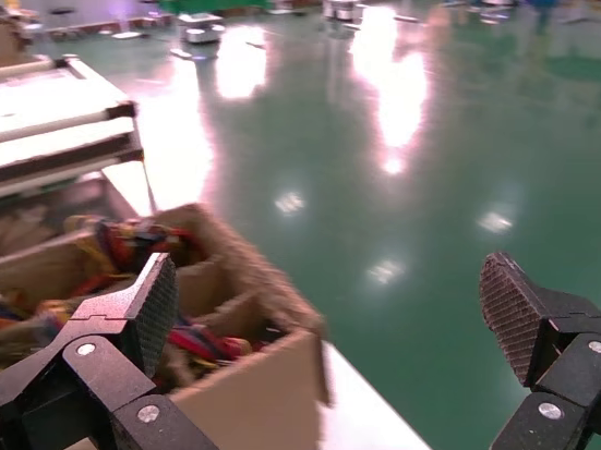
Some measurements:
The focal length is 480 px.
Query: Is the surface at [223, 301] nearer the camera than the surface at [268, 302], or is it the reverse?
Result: surface at [268, 302]
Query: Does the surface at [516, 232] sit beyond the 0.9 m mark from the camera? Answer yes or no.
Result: yes
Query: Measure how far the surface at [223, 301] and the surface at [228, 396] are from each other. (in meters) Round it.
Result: 0.19
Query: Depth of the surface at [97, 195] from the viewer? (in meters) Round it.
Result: 1.68
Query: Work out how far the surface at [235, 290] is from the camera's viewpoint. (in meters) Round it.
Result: 0.51
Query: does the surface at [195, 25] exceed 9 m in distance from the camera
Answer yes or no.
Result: no
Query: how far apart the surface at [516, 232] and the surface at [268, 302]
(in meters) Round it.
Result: 1.83
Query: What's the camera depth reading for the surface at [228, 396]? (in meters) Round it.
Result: 0.34
